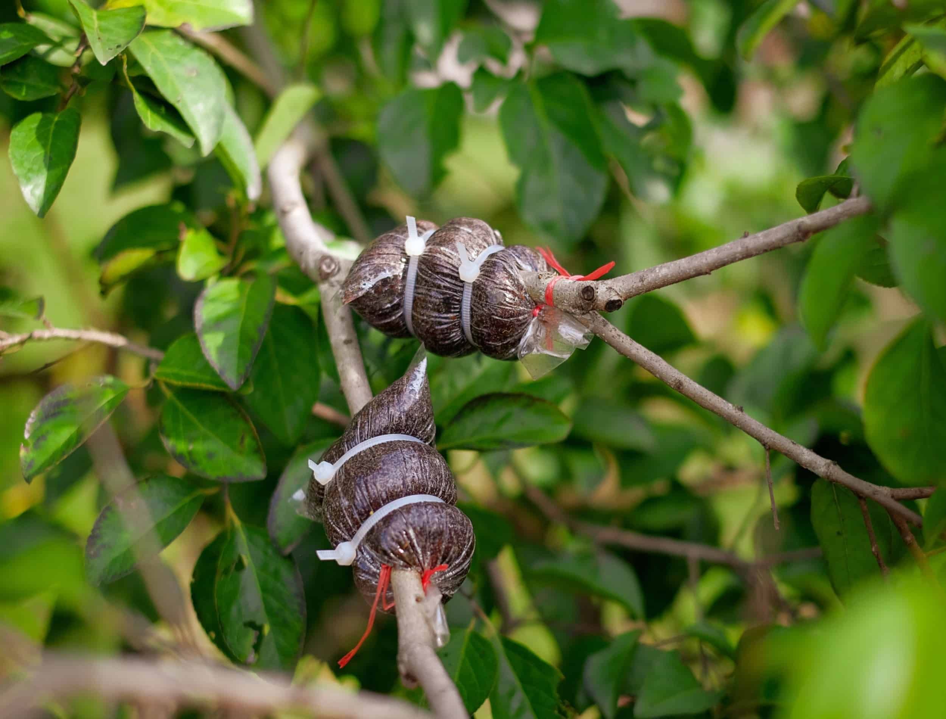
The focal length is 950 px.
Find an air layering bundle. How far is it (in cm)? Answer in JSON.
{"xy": [461, 294], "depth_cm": 46.3}
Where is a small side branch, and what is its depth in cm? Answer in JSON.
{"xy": [744, 418], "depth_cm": 42.5}
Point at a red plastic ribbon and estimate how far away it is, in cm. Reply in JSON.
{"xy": [565, 275], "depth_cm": 46.0}
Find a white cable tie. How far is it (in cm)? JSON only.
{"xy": [366, 526], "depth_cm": 41.8}
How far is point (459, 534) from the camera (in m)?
0.418
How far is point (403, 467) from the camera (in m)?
0.423
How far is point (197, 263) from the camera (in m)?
0.556
